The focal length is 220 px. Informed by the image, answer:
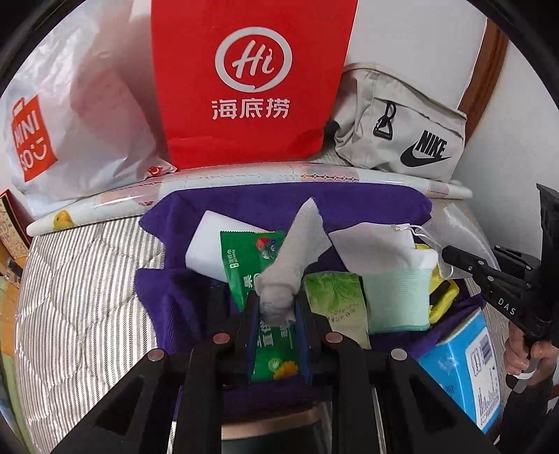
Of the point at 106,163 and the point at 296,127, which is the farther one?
the point at 296,127

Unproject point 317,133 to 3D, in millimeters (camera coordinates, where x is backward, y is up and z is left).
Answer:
(-277, 157, -59)

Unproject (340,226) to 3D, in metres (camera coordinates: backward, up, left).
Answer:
(-0.251, 0.019, -0.078)

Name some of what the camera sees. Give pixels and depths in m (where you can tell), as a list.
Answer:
- red paper bag [252,80]: 0.192 m
- grey-white cloth [300,240]: 0.147 m
- white cloth [370,247]: 0.194 m
- blue box [465,370]
- green tissue pack [335,300]: 0.174 m
- green wipes packet [245,261]: 0.161 m

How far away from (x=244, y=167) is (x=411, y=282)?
0.22 meters

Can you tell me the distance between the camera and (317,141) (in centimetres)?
29.1

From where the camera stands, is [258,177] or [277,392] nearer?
[277,392]

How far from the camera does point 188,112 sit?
0.689ft

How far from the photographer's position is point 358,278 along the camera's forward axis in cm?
18.9

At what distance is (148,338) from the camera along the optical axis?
0.16 m

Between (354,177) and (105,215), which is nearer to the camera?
(105,215)

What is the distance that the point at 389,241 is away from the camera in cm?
18.0

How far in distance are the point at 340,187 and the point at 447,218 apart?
0.13m

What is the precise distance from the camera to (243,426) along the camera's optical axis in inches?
3.46

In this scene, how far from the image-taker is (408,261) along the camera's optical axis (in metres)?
0.17

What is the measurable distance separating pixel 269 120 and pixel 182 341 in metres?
0.26

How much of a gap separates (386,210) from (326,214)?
92 mm

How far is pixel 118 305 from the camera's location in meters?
0.17
